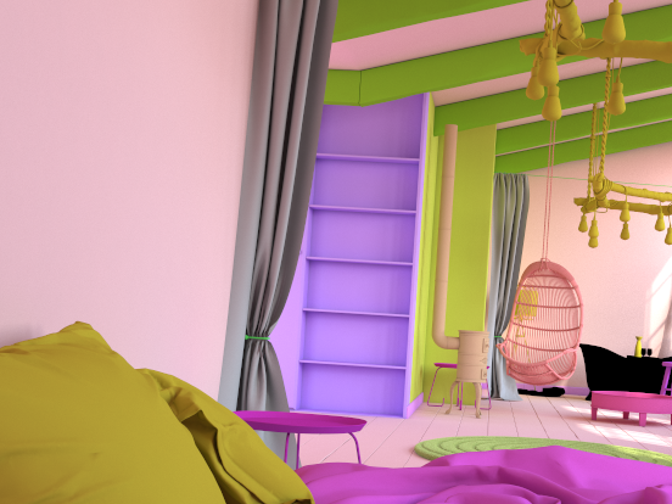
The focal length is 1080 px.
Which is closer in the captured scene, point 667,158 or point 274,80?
point 274,80

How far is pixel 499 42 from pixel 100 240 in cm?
611

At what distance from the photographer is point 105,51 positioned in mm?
3423

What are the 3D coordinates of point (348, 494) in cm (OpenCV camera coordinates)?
(4, 68, 300)

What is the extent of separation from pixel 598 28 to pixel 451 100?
2.29 meters

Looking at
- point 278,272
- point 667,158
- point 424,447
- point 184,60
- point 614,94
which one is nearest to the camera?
point 184,60

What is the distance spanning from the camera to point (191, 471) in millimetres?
2376

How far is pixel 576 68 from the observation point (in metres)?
10.5

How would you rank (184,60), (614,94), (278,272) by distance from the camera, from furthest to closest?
(614,94) > (278,272) > (184,60)

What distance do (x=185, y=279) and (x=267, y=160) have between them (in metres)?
1.24

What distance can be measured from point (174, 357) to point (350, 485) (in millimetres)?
1433

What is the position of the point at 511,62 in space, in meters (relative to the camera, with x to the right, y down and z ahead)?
(1.45, -1.56, 8.92)

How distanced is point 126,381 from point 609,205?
9.01 meters

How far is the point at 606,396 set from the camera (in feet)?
34.2

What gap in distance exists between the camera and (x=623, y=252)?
14.8 metres

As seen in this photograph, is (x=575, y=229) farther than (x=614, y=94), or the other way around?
(x=575, y=229)

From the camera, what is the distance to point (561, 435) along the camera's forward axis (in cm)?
894

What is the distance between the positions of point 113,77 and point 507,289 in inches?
393

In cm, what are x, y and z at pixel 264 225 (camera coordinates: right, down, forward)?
(-34, -12, 524)

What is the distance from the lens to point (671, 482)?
3.48 metres

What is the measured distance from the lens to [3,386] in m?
2.09

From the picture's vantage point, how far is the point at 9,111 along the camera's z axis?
2.80m

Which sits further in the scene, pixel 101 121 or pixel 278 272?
pixel 278 272
